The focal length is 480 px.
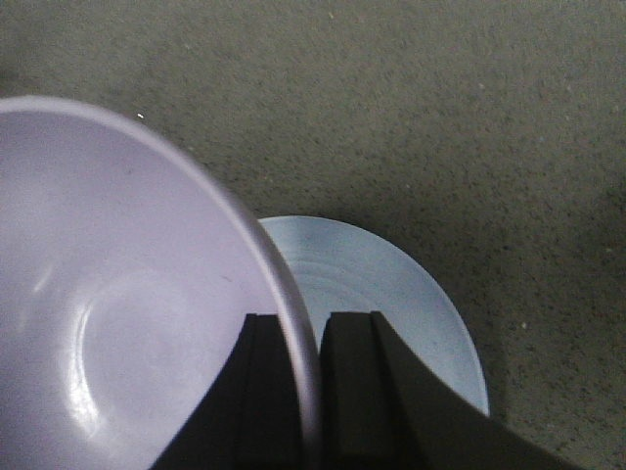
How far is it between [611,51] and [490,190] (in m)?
0.150

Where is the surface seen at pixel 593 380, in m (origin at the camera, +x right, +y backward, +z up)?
(0.147, -0.259, -0.085)

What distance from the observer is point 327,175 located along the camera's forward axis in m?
0.352

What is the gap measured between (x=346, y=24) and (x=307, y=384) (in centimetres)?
39.4

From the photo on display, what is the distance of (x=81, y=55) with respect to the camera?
1.570 ft

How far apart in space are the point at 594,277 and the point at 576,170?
0.074 metres

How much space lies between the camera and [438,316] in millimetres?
265

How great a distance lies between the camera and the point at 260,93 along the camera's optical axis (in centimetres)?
40.5

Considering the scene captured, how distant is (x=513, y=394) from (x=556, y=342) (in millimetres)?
38

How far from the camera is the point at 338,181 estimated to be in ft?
1.139

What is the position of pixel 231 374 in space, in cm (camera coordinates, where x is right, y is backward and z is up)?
(-1.5, -8.9, -2.8)

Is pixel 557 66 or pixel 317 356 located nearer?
pixel 317 356

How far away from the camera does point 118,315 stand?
15.5 cm

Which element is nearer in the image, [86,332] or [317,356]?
[317,356]

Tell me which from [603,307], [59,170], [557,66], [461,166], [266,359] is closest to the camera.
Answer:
[266,359]

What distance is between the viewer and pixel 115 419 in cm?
15.1

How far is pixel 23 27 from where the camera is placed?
0.524 metres

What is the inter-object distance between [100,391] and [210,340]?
4.2 centimetres

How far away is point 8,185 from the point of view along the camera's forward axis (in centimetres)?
13.5

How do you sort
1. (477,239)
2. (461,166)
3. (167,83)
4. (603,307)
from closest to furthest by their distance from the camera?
(603,307) → (477,239) → (461,166) → (167,83)

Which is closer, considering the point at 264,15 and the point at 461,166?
the point at 461,166

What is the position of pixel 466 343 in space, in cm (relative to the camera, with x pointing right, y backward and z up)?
(7.8, -25.2, -6.4)
